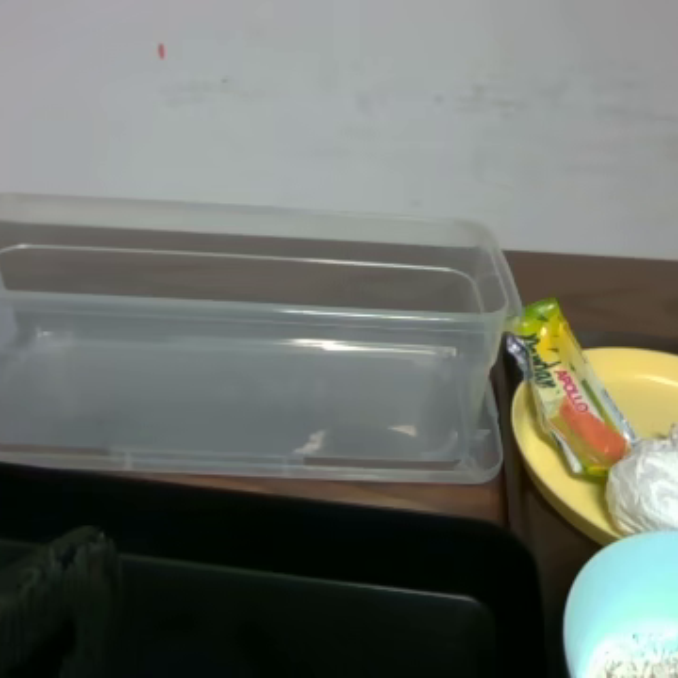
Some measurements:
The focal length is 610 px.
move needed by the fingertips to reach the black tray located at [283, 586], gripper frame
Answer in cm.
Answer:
5.1cm left, 14.6cm down and 12.5cm forward.
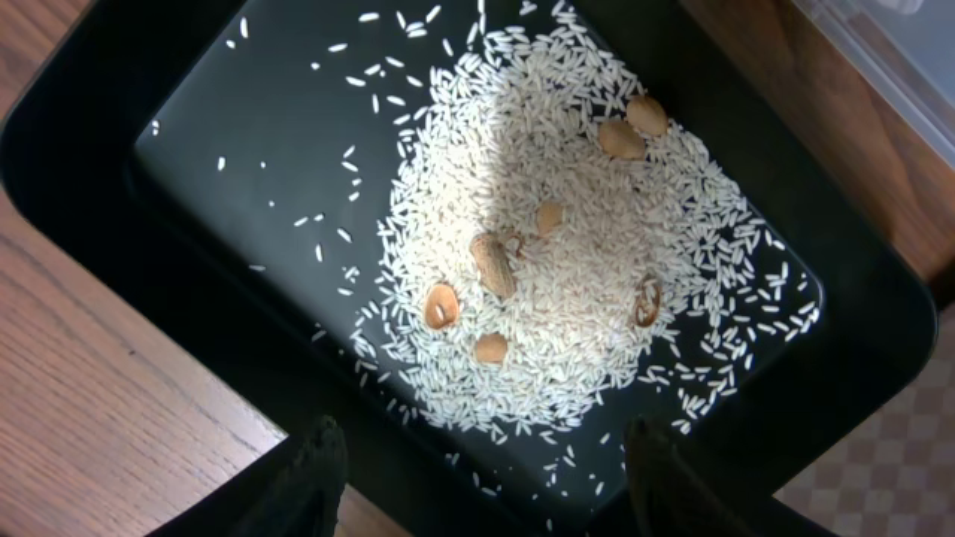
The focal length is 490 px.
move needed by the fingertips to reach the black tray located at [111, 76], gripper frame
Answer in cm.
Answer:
12.0cm left, 6.0cm up and 9.8cm forward.
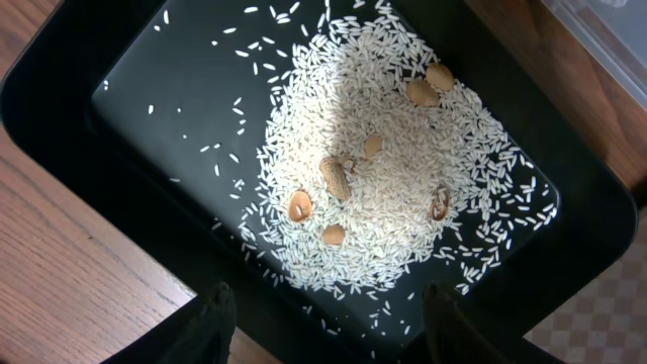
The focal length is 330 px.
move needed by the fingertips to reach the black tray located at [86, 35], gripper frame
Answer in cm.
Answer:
11.4cm left, 6.7cm up and 9.9cm forward.
